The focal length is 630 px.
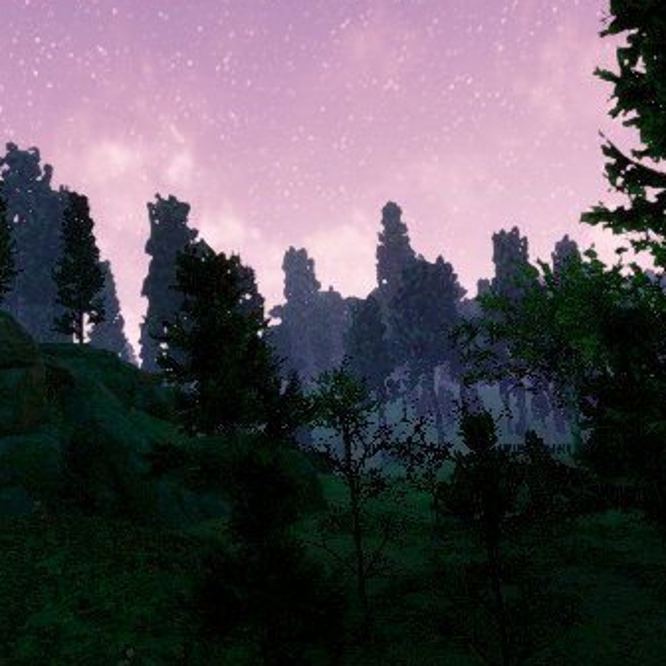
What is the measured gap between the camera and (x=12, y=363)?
1216 inches

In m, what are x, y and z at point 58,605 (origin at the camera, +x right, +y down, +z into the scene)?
(-7.59, 7.53, 16.56)

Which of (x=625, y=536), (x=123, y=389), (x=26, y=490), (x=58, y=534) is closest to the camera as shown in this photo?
(x=58, y=534)

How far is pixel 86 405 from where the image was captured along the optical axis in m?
33.4

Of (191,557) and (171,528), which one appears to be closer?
(191,557)

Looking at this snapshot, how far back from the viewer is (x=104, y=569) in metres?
19.1

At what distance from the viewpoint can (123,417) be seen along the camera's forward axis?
33183mm

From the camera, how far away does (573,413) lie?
152ft

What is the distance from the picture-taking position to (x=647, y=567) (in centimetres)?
2328

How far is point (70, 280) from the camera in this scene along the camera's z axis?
184 feet

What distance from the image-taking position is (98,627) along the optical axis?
15.9 meters

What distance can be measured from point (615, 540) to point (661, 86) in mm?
23065

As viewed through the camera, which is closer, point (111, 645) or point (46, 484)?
point (111, 645)

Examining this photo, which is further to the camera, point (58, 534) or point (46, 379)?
point (46, 379)

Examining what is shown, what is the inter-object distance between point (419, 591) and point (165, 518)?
13.8 meters

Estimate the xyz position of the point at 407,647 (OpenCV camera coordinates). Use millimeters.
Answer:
(1990, 8755, 17484)

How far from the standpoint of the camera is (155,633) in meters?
16.0

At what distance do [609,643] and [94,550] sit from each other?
51.2ft

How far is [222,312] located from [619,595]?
15.6 m

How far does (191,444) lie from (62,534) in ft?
71.0

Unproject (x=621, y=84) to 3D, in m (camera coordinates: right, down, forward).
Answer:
(5.75, -4.98, 13.62)

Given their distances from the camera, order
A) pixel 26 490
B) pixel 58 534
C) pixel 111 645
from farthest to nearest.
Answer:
pixel 26 490
pixel 58 534
pixel 111 645

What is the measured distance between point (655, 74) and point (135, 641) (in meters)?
16.6
